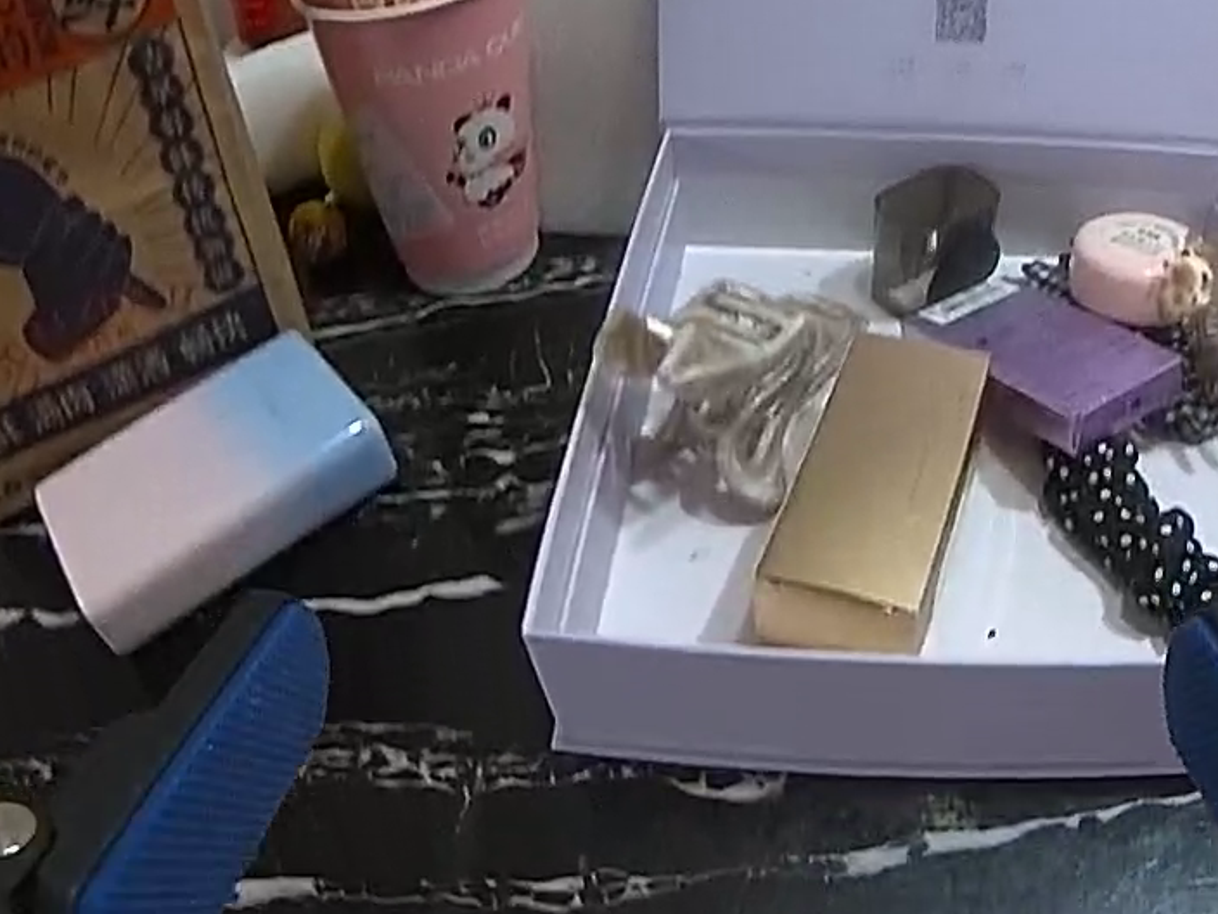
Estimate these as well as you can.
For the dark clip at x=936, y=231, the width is 4.7 centimetres.
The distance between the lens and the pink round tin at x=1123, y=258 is 34.5 centimetres.
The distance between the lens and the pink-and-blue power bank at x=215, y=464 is 31.3 centimetres.
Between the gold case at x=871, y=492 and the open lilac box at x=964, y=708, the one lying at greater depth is the gold case.
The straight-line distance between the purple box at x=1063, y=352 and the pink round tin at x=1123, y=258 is 4.3 centimetres.
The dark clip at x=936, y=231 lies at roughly 37.0 centimetres from the camera.
